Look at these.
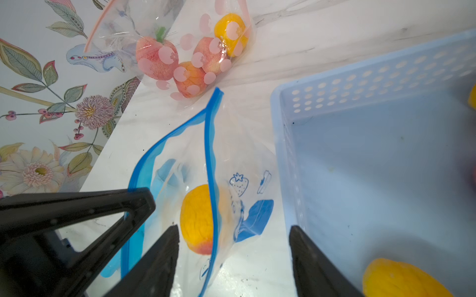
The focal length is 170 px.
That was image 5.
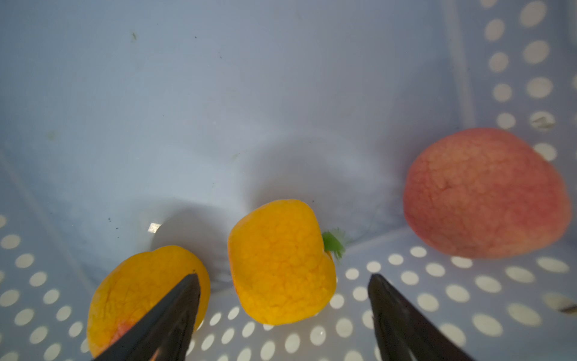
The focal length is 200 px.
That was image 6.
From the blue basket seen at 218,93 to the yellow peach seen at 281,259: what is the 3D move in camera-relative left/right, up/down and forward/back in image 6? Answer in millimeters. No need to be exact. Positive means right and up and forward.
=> +39, -85, -28
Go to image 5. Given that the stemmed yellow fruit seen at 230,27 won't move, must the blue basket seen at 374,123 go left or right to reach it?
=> left
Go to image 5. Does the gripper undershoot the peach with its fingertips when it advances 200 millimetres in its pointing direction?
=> yes
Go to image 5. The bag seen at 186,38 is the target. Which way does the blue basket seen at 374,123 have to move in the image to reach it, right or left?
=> left
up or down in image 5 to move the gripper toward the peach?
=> up
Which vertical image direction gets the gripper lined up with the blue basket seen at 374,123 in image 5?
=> up
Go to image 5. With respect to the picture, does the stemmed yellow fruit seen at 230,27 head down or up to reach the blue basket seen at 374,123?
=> down
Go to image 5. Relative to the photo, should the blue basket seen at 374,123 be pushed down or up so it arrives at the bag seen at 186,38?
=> up
